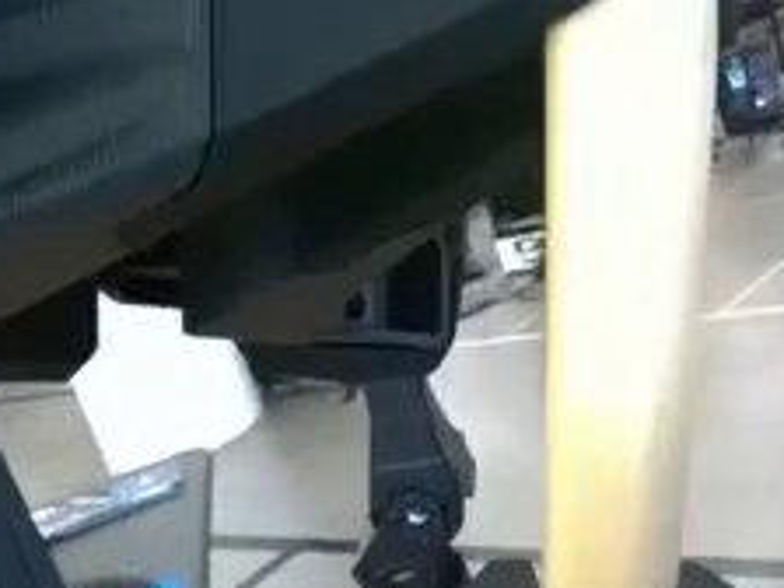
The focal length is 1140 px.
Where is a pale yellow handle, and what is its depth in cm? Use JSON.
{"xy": [635, 47], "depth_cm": 8.2}
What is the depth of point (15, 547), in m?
0.479
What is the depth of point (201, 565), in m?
0.891
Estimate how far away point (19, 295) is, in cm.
10.7
